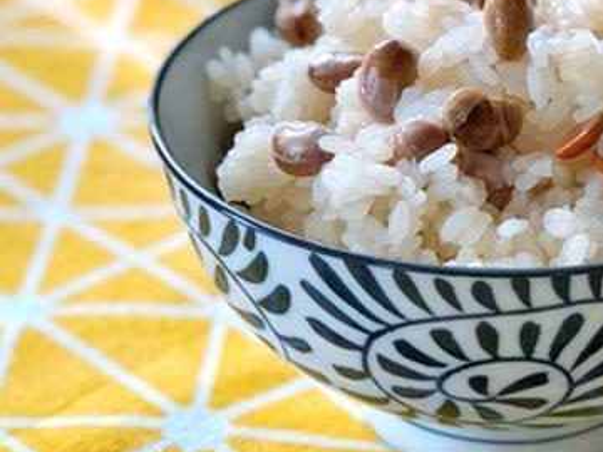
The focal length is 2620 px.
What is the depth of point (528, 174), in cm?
42.9
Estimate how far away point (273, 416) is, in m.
0.478
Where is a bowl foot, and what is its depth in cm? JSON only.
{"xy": [510, 446], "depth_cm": 45.4}
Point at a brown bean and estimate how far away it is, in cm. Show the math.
Pixel: (386, 77)
Opposite edges: (372, 118), (399, 41)
Size in pixels = sqrt((399 - 372)^2 + (118 - 41)^2) = 82 px
Actual size: about 1.3 cm
Distance from the camera = focal length * actual size / size in pixels = 2620 * 1.3 / 82 = 41.5 cm
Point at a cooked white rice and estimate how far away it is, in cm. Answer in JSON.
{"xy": [555, 101], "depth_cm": 43.2}
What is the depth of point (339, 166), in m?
0.423
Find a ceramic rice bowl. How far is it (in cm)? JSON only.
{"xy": [491, 318], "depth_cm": 41.1}
